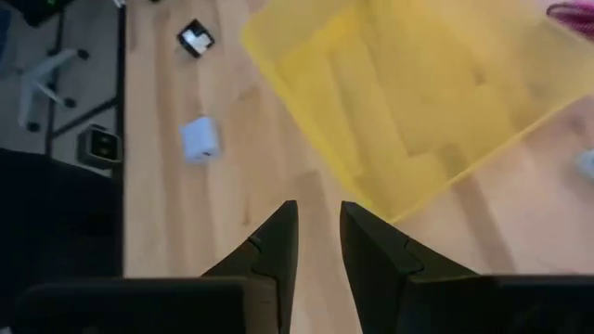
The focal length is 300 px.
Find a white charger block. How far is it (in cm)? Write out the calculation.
Location: (199, 131)
Opposite edges: (196, 119), (204, 163)
Size in the image = sqrt((204 - 196)^2 + (163 - 119)^2) = 45 px
True size ≈ 5.4 cm
Distance from the camera = focal length * true size / size in the image = 300 * 5.4 / 45 = 36.0 cm
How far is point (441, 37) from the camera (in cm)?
29.9
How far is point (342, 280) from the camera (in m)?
0.263
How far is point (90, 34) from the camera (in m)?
2.296
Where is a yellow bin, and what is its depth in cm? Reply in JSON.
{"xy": [415, 82], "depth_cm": 29.7}
